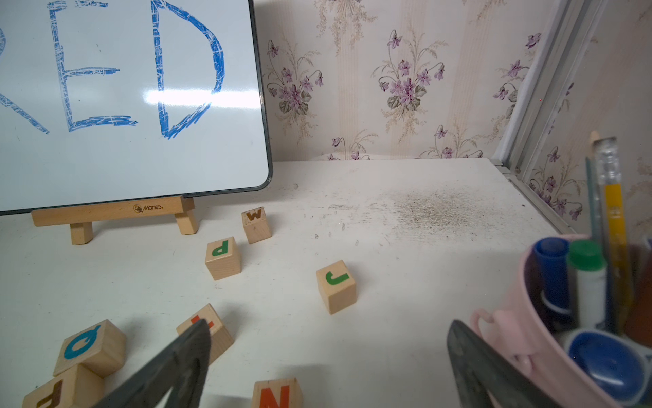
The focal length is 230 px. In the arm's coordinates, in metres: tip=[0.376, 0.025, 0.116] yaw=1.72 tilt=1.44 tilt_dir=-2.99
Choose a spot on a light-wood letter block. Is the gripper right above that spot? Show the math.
Light-wood letter block: at (336, 282)
Spot straight below the gripper: below the picture
Error right in the picture ≈ 0.001 m
Error up in the picture ≈ 0.086 m
Picture right, in the arm's axes = (cos(yaw), sin(yaw)) = (cos(1.72), sin(1.72)) = (-0.149, 0.989)
Picture up, in the arm's axes = (-sin(yaw), cos(yaw)) = (-0.989, -0.149)
Move = error right · picture right + error up · picture up = 0.001 · (-0.149, 0.989) + 0.086 · (-0.989, -0.149) = (-0.085, -0.012) m
Goal = tip + move = (0.376, 0.025) + (-0.085, -0.012) = (0.291, 0.013) m
Distance to move = √((-0.085)² + (-0.012)²) = 0.086 m
Lined up (within 0.02 m)? 0.086 ≥ 0.02, so no
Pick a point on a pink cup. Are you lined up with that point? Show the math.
Pink cup: at (517, 335)
Spot straight below the gripper: below the picture
Error right in the picture ≈ 0.081 m
Error up in the picture ≈ 0.002 m
Picture right, in the arm's axes = (cos(yaw), sin(yaw)) = (cos(1.72), sin(1.72)) = (-0.149, 0.989)
Picture up, in the arm's axes = (-sin(yaw), cos(yaw)) = (-0.989, -0.149)
Move = error right · picture right + error up · picture up = 0.081 · (-0.149, 0.989) + 0.002 · (-0.989, -0.149) = (-0.014, 0.080) m
Goal = tip + move = (0.376, 0.025) + (-0.014, 0.080) = (0.362, 0.105) m
Distance to move = √((-0.014)² + 0.080²) = 0.081 m
Lined up (within 0.02 m)? 0.081 ≥ 0.02, so no
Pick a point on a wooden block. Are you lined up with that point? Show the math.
Wooden block: at (96, 347)
Spot straight below the gripper: below the picture
Error right in the picture ≈ -0.191 m
Error up in the picture ≈ 0.039 m
Picture right, in the arm's axes = (cos(yaw), sin(yaw)) = (cos(1.72), sin(1.72)) = (-0.149, 0.989)
Picture up, in the arm's axes = (-sin(yaw), cos(yaw)) = (-0.989, -0.149)
Move = error right · picture right + error up · picture up = -0.191 · (-0.149, 0.989) + 0.039 · (-0.989, -0.149) = (-0.010, -0.195) m
Goal = tip + move = (0.376, 0.025) + (-0.010, -0.195) = (0.366, -0.170) m
Distance to move = √((-0.010)² + (-0.195)²) = 0.195 m
Lined up (within 0.02 m)? 0.195 ≥ 0.02, so no
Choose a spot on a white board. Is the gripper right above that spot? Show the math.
White board: at (132, 111)
Spot straight below the gripper: below the picture
Error right in the picture ≈ -0.247 m
Error up in the picture ≈ 0.247 m
Picture right, in the arm's axes = (cos(yaw), sin(yaw)) = (cos(1.72), sin(1.72)) = (-0.149, 0.989)
Picture up, in the arm's axes = (-sin(yaw), cos(yaw)) = (-0.989, -0.149)
Move = error right · picture right + error up · picture up = -0.247 · (-0.149, 0.989) + 0.247 · (-0.989, -0.149) = (-0.207, -0.281) m
Goal = tip + move = (0.376, 0.025) + (-0.207, -0.281) = (0.169, -0.256) m
Distance to move = √((-0.207)² + (-0.281)²) = 0.349 m
Lined up (within 0.02 m)? 0.349 ≥ 0.02, so no
